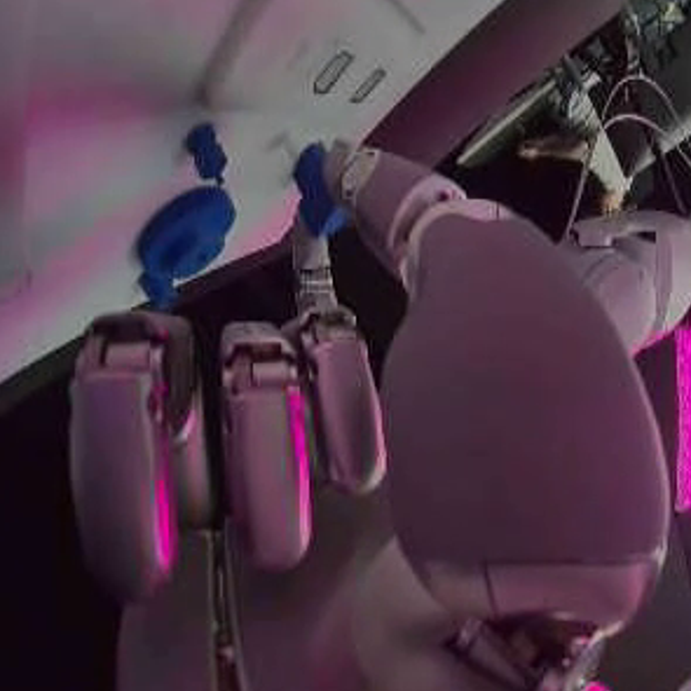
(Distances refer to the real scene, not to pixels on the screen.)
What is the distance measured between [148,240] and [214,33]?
9.8 cm

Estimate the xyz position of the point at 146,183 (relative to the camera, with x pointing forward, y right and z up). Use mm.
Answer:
(118, -90, 54)

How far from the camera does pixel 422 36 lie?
0.463 feet

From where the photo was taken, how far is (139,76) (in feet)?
0.238

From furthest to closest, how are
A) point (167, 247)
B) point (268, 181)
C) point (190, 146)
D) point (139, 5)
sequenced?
1. point (268, 181)
2. point (167, 247)
3. point (190, 146)
4. point (139, 5)

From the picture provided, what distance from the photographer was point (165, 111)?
9.3 cm

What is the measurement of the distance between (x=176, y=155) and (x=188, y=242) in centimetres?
5.2

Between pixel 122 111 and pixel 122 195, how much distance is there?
0.041 m

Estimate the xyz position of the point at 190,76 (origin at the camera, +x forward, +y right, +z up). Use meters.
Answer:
(0.087, -0.057, 0.073)

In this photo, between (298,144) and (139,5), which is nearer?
(139,5)

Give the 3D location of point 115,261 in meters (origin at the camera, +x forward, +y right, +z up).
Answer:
(0.147, -0.128, 0.032)

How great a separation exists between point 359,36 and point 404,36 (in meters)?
0.037

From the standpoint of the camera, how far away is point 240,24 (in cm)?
7.9

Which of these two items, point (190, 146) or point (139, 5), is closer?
point (139, 5)

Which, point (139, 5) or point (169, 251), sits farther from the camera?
point (169, 251)

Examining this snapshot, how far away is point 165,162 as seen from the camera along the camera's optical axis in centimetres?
11.7

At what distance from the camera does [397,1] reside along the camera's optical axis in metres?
0.104

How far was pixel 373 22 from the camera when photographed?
0.111 metres

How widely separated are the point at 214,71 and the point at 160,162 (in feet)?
0.142

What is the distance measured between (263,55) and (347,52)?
0.047m

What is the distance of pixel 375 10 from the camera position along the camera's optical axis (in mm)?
105

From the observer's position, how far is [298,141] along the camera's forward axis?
176 mm

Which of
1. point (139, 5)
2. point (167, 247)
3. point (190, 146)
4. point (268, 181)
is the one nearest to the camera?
point (139, 5)
